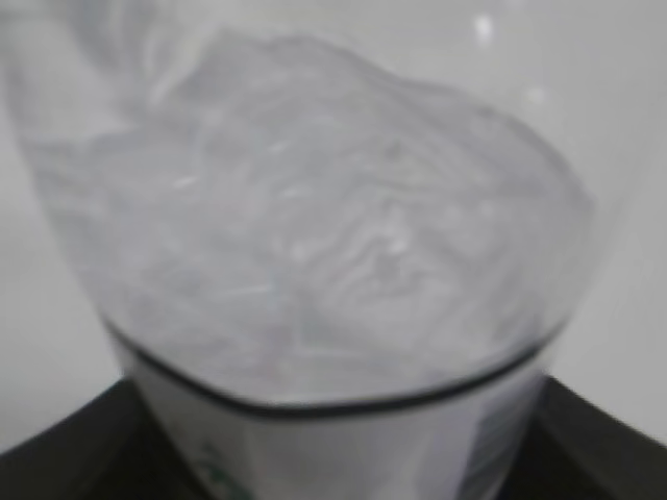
Looking at the spot at (641,411) and the spot at (11,353), what sits nearer the lens is the spot at (11,353).
The estimated depth of the spot at (642,351) from the camera is 13.6 inches.
The spot at (636,364) lies at roughly 13.6 inches from the camera.
In this image, the depth of the spot at (77,301) is roughly 10.2 inches.
The spot at (641,386) and the spot at (642,351) sit about 0.9 inches from each other.
Of the spot at (641,386) and the spot at (69,274), the camera is closer to the spot at (69,274).
